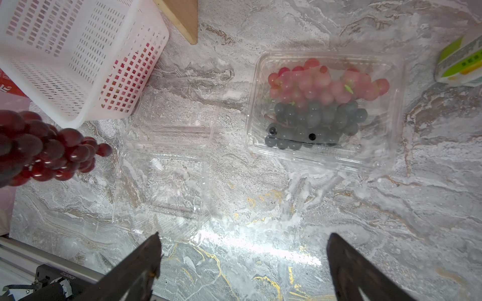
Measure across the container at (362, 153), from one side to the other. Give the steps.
Real size ≈ 16.6 cm
Opposite edges: (321, 165), (328, 52)
Apparent size = √((328 - 321)² + (165 - 52)²) = 113 px
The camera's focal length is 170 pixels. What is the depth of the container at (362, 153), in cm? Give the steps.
Distance = focal length × real size / apparent size = 170 × 16.6 / 113 = 25.0 cm
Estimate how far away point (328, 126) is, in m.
0.226
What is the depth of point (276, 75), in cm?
23.9
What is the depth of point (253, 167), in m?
0.285
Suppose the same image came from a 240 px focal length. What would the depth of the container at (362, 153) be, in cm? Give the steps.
Distance = focal length × real size / apparent size = 240 × 16.6 / 113 = 35.3 cm
